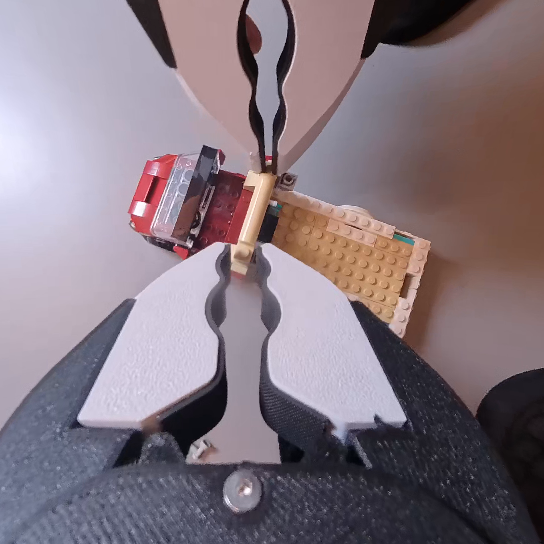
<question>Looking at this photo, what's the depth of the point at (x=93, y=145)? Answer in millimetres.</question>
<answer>204 millimetres</answer>
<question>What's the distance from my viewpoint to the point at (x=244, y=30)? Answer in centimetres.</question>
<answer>10.4 centimetres</answer>
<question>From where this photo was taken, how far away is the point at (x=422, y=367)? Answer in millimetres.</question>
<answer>79 millimetres</answer>
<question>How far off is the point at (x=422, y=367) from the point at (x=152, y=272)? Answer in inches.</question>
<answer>6.8 inches</answer>
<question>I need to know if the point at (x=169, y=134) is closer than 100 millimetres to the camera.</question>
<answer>No</answer>
